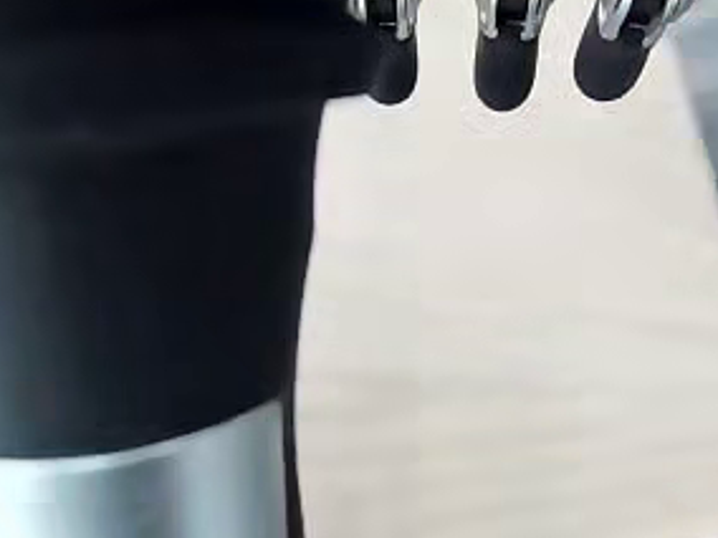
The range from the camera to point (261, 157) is 7.0 cm.
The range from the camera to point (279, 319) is 8.0 cm.
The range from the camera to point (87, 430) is 7.3 cm.
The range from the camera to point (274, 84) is 6.2 cm.
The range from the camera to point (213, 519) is 8.0 cm.
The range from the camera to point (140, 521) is 7.6 cm.
